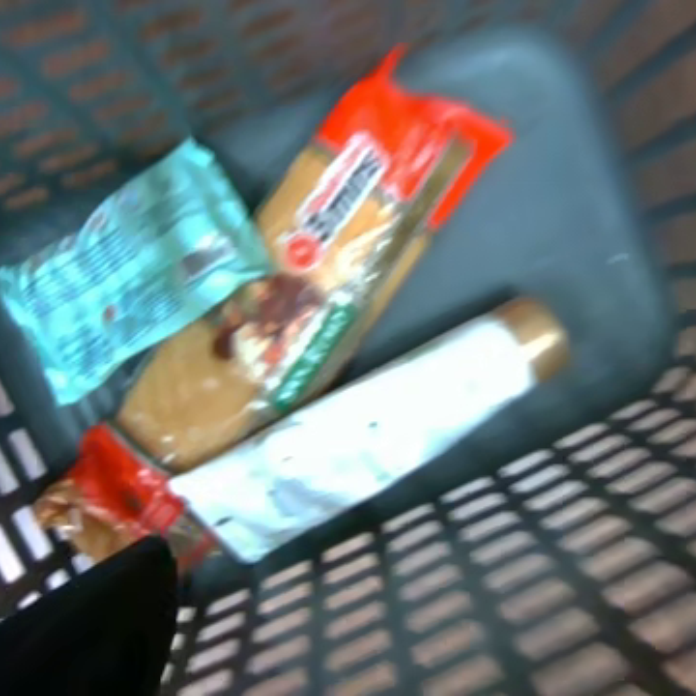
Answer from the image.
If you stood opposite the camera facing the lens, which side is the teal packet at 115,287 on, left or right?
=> right
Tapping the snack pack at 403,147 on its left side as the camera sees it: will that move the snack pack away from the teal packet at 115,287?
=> yes
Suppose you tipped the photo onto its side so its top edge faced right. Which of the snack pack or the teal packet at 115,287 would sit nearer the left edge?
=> the teal packet
